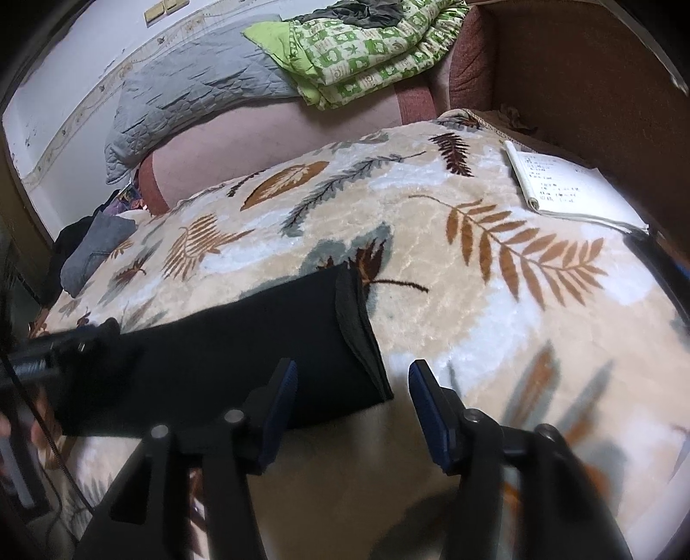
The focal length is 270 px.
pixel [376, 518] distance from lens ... 9.6 centimetres
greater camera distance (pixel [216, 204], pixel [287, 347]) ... pixel [216, 204]
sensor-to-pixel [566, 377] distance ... 11.3 centimetres
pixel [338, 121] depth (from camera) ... 48.7 centimetres
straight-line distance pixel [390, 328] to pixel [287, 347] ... 6.6 centimetres
